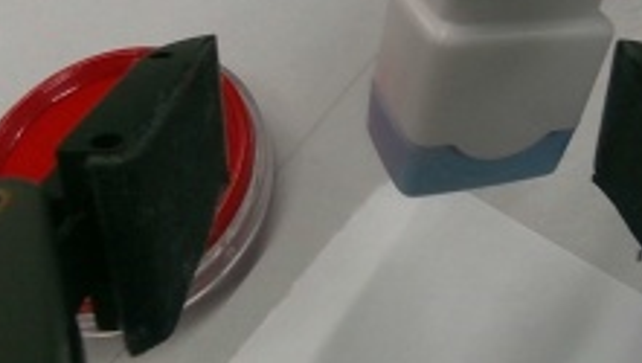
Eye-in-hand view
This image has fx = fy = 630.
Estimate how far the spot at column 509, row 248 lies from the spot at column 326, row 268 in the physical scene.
4.4 centimeters

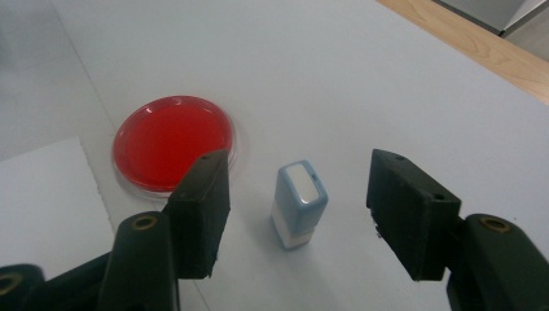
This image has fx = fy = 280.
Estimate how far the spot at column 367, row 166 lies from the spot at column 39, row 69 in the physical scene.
27.8 centimeters

